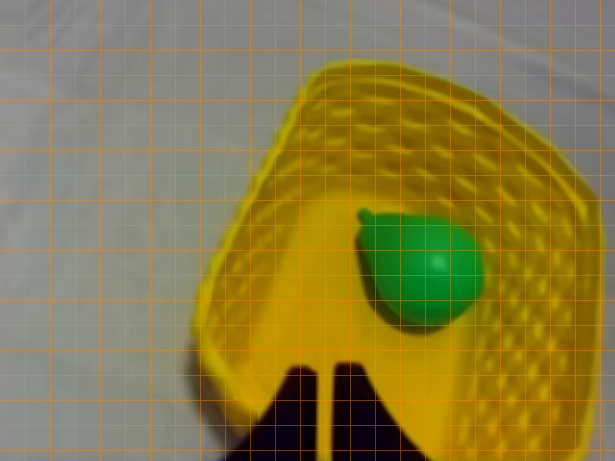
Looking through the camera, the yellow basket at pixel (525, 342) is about 30.2 cm away.
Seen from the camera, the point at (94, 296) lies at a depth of 29.6 cm.
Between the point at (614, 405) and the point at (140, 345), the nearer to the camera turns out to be the point at (140, 345).
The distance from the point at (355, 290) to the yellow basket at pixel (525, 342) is 10.1 cm.
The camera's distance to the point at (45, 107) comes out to 34.4 cm.
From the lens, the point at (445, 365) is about 33.2 cm away.
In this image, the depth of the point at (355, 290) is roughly 34.0 cm.
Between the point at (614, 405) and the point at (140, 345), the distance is 31.0 cm.
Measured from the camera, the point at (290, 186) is 32.1 cm away.
